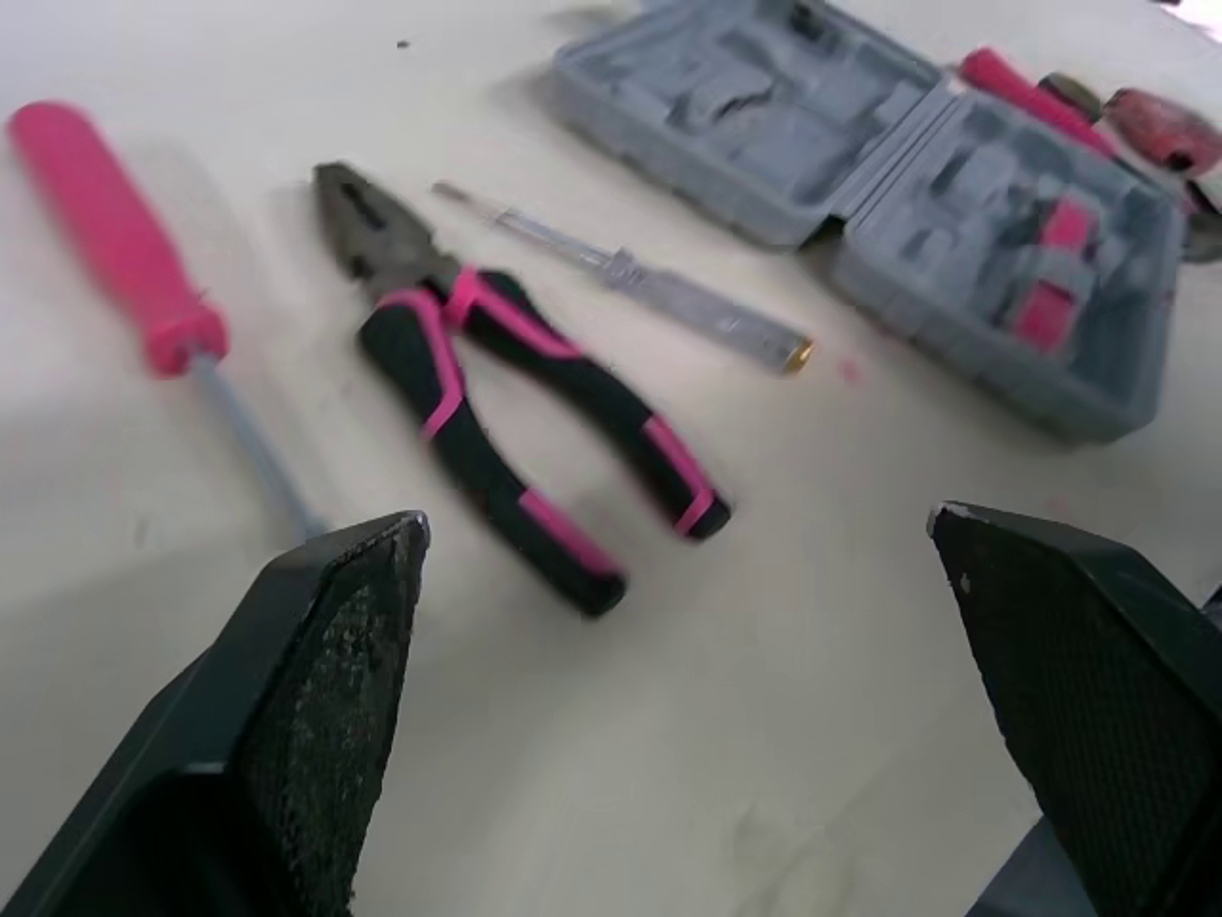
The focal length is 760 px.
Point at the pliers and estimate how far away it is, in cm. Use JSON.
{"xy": [426, 295], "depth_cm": 19.9}
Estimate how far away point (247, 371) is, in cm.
18.6
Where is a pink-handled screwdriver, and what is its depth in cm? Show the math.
Pixel: (128, 253)
Opposite edges: (141, 340), (204, 300)
Apparent size = √((204 - 141)² + (340 - 300)²) = 75 px
Actual size ≈ 1.7 cm
Depth = focal length × actual size / apparent size = 760 × 1.7 / 75 = 17.2 cm
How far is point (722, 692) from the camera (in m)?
0.17
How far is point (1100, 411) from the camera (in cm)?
24.4
